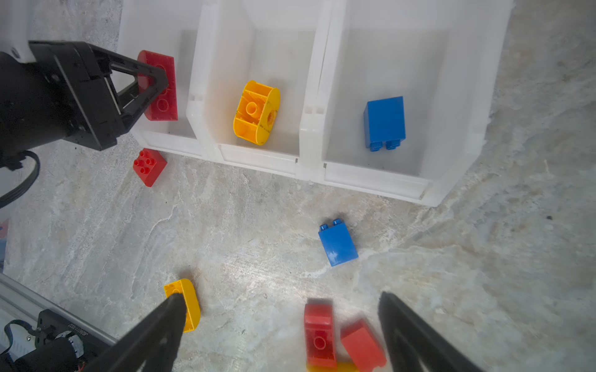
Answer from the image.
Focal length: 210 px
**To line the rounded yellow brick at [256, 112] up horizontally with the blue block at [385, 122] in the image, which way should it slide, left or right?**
right

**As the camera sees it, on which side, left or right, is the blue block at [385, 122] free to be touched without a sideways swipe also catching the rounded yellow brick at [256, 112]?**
right

